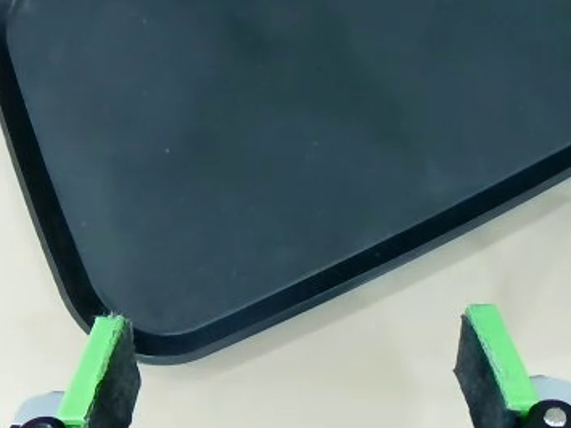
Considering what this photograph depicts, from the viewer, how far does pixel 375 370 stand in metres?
0.286

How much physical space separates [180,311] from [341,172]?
109 mm

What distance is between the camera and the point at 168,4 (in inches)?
12.14

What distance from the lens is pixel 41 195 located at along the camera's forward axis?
0.300 metres

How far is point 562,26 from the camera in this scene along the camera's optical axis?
0.284m

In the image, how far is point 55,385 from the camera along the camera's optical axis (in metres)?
0.303

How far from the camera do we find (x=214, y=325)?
0.293 m

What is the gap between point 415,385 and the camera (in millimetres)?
284

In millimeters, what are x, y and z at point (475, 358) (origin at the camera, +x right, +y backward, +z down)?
(41, -121, 32)

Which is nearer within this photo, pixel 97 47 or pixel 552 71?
pixel 552 71

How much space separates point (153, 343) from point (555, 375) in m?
0.210

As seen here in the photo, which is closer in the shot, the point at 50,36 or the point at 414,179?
the point at 414,179

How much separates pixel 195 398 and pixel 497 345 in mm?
213

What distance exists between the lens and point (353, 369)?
0.944 feet

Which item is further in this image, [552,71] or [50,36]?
[50,36]

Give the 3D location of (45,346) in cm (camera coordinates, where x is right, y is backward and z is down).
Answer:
(-13.5, -30.5, 7.7)

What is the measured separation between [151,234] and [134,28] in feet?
0.381

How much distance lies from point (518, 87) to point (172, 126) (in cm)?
18.5

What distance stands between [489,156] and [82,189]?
21.7cm

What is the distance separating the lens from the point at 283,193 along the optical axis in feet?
0.966

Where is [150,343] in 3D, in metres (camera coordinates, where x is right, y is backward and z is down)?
(-0.070, -0.293, 0.068)
